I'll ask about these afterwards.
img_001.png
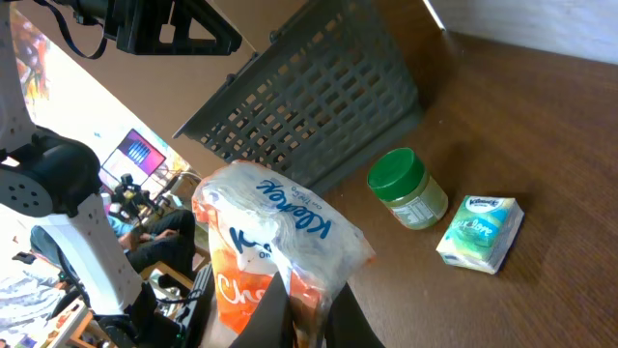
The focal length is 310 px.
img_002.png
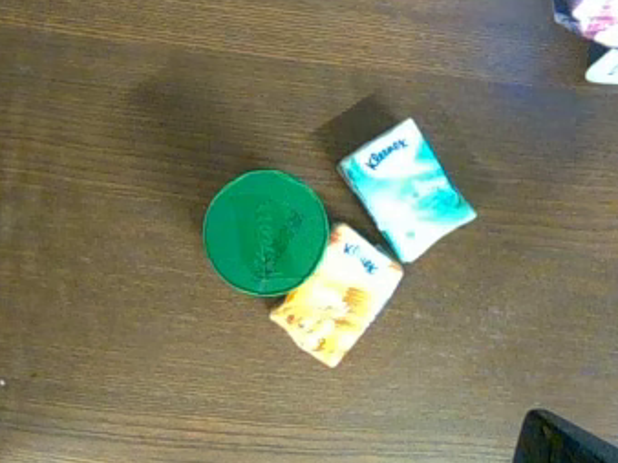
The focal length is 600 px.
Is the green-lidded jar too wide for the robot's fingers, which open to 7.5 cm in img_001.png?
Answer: No.
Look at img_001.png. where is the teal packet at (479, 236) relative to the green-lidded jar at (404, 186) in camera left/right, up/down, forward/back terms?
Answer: 5.2 cm right / 4.3 cm down / 6.0 cm back.
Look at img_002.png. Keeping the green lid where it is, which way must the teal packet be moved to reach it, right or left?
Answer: Left.
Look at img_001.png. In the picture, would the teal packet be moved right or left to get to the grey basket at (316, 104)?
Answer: Left.
